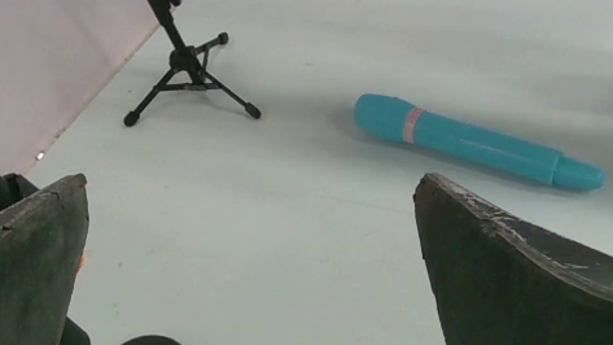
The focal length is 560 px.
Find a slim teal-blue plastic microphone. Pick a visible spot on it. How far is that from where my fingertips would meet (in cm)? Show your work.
Where the fingertips would meet: at (250, 189), depth ≈ 14.9 cm
Slim teal-blue plastic microphone: at (392, 119), depth ≈ 56.9 cm
Ahead = object depth - fingertip depth = 56.9 - 14.9 = 42.0 cm
Right of the fingertips ≈ 13.9 cm
Down from the fingertips ≈ -1.7 cm
Straight-line distance = √(ahead² + right² + down²) = √(42.0² + 13.9² + (-1.7)²) = 44.3 cm
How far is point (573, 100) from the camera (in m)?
0.552
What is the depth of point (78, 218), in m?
0.142
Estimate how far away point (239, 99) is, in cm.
69.7
